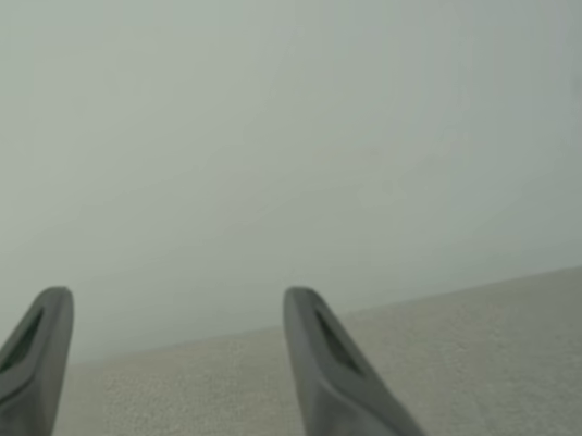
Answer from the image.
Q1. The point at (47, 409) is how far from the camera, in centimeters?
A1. 7.8

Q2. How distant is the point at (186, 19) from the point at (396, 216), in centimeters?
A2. 31.7

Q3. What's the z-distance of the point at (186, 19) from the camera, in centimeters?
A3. 56.6

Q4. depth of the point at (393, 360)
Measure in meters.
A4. 0.397

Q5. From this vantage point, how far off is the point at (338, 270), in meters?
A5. 0.659

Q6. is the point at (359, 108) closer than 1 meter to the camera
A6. yes

